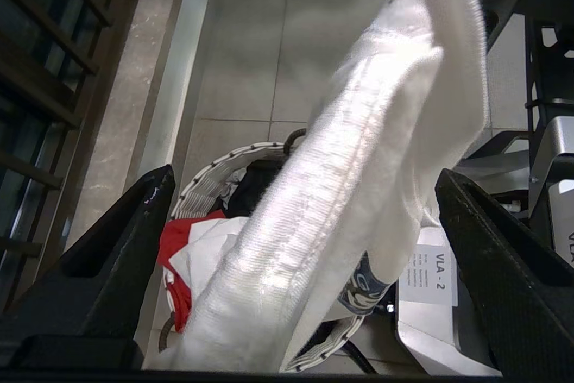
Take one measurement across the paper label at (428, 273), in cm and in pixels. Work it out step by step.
Actual size ≈ 9.8 cm
Edge pixels: (426, 303), (430, 245)
Size in the image = √((430 − 426)² + (303 − 245)²) = 58 px
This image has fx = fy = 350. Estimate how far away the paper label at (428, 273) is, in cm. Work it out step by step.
Depth = focal length × actual size / size in the image = 350 × 9.8 / 58 = 59.1 cm
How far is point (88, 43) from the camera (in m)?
0.746
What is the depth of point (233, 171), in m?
0.667
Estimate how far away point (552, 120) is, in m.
0.439
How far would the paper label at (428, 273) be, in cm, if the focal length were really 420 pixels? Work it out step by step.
Depth = focal length × actual size / size in the image = 420 × 9.8 / 58 = 71.0 cm
